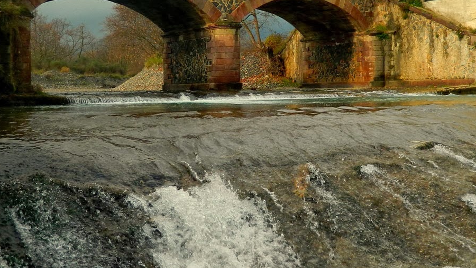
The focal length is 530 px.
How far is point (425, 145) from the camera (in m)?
6.957
